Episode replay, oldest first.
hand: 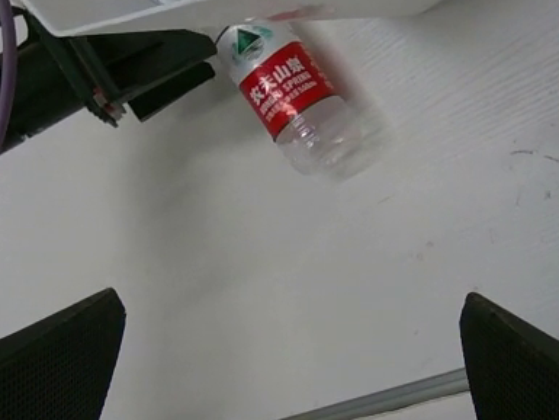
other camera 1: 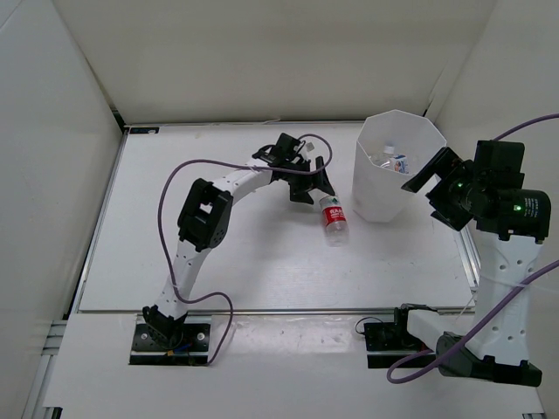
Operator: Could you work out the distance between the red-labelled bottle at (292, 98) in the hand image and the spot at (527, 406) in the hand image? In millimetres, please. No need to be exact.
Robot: 355 mm
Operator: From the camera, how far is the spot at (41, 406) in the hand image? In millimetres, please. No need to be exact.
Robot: 107 mm
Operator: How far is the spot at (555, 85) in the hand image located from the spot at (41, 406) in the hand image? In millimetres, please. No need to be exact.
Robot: 383 mm
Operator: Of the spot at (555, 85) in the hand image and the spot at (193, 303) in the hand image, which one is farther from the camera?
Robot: the spot at (193, 303) in the hand image
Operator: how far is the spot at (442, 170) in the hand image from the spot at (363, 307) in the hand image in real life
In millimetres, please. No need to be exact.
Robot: 144 mm
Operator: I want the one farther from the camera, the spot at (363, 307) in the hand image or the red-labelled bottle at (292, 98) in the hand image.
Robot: the spot at (363, 307) in the hand image
